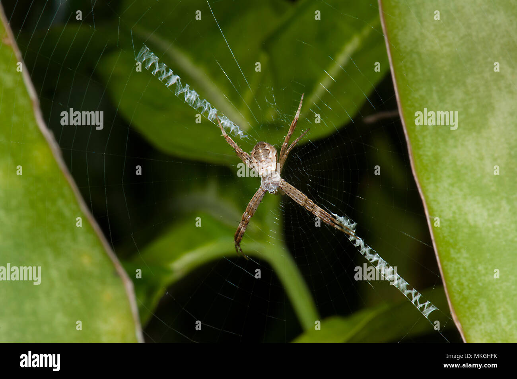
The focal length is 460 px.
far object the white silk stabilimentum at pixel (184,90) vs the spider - the spider
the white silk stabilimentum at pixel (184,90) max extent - 21 mm
